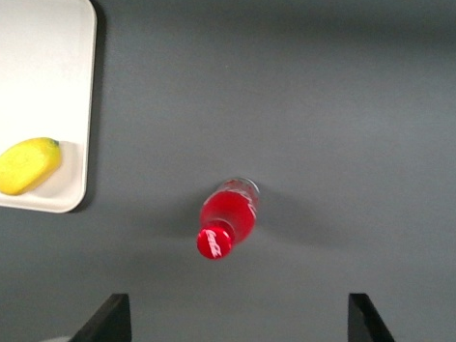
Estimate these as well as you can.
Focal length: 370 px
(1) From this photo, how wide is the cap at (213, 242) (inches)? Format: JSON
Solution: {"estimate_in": 1.0}
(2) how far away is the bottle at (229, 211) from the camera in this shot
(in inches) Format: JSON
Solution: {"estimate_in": 12.3}
